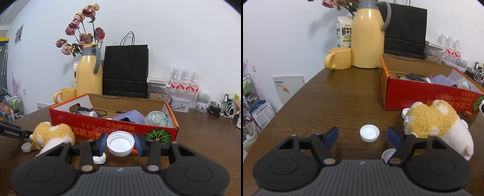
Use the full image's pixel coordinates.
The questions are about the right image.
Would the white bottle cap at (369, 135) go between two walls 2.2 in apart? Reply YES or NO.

YES.

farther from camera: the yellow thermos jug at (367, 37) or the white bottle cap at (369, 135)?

The yellow thermos jug.

